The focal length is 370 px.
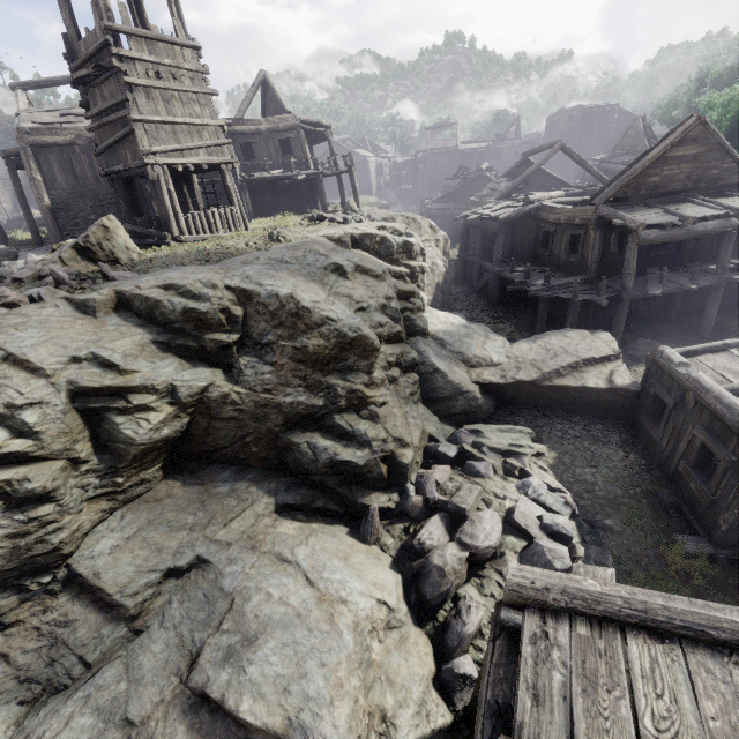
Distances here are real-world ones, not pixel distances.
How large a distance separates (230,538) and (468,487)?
5.56 m

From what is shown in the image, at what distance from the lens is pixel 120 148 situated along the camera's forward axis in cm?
1374

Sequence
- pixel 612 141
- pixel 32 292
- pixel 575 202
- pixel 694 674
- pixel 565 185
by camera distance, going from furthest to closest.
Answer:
pixel 612 141, pixel 565 185, pixel 575 202, pixel 32 292, pixel 694 674

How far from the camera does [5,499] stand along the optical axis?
6.02 metres

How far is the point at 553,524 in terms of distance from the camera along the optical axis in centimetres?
846

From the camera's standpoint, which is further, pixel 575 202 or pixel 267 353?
pixel 575 202

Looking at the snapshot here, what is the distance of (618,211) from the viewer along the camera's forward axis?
51.0 feet

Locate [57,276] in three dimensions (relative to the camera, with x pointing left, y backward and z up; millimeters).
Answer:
(7119, -8422, 2119)

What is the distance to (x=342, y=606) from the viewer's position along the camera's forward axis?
671 cm

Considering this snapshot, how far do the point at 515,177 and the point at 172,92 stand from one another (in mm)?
24627

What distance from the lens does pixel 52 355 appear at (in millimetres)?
6625

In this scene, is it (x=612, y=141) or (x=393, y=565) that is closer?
(x=393, y=565)

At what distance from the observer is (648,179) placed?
16484 mm

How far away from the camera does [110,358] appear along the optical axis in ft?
22.9

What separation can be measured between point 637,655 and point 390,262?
1443 cm

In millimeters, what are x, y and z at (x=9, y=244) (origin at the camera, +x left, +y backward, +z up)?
(24534, -25203, 8545)

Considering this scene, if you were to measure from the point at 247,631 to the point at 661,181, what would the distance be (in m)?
22.4

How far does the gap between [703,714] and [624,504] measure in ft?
27.0

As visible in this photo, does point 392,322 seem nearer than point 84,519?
No

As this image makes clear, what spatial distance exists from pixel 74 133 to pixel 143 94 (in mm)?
10392

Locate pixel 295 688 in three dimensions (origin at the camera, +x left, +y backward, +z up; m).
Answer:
(1.11, -5.49, -4.75)

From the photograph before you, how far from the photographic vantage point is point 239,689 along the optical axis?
5.59 m

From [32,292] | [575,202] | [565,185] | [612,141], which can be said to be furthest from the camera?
[612,141]
